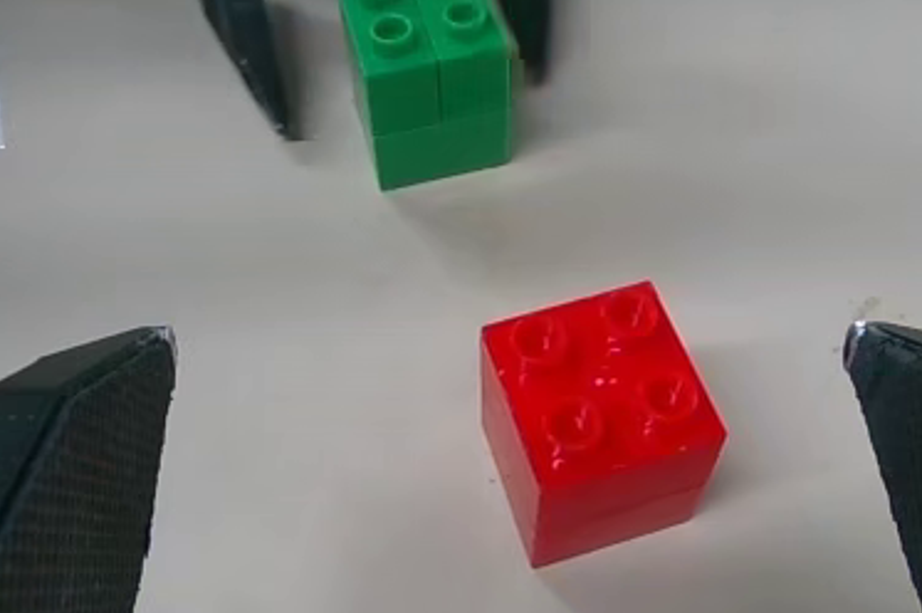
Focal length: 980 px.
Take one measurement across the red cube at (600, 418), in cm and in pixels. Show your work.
Real size ≈ 4.4 cm
Edges: (564, 302), (639, 538)
Size in the image = √((639 − 564)² + (538 − 302)²) = 248 px
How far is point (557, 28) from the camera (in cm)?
25.1
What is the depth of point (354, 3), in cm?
20.6
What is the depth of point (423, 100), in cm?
20.5
